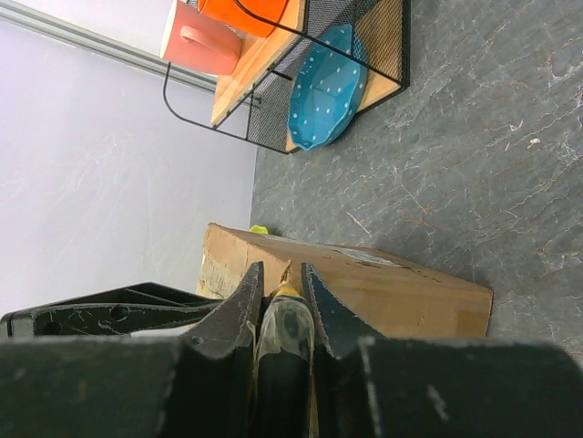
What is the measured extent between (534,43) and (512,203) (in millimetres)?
148

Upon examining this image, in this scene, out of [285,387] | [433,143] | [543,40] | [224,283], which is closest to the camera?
[285,387]

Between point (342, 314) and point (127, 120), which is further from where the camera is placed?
point (127, 120)

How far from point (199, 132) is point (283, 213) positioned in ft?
1.126

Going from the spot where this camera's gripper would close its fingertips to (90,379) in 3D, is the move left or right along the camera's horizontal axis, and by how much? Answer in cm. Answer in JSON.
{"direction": "left", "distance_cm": 1.6}

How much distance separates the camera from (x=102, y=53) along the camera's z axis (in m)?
0.774

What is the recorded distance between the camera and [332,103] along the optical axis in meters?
0.552

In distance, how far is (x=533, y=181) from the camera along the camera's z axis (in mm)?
302

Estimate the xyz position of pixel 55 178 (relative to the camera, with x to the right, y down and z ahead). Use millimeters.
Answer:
(-467, -82, 701)

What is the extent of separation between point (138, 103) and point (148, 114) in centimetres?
3.1

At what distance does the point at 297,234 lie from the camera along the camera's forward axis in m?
0.627

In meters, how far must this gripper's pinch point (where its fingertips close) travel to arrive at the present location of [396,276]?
0.136

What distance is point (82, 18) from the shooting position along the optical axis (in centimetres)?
72.1

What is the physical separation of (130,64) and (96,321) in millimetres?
787

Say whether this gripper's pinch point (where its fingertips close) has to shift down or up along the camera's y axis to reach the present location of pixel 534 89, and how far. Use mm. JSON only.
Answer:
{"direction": "up", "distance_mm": 137}

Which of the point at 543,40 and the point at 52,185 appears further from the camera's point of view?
the point at 52,185

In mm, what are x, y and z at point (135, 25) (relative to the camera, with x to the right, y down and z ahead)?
(-320, -403, 730)

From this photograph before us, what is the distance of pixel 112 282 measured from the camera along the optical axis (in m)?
0.725

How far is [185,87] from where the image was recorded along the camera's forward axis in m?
0.867

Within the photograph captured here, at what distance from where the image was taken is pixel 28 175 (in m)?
0.680

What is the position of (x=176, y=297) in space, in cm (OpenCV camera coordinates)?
(-7.9, 5.4, 24.8)

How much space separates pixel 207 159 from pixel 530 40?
2.260 ft

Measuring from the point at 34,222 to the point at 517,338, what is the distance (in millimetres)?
783

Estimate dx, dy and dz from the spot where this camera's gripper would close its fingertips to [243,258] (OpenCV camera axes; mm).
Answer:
(-30, 6, 100)

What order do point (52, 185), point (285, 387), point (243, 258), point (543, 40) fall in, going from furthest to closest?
point (52, 185), point (543, 40), point (243, 258), point (285, 387)

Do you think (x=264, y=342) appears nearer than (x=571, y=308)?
Yes

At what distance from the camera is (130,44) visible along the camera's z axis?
78.7 cm
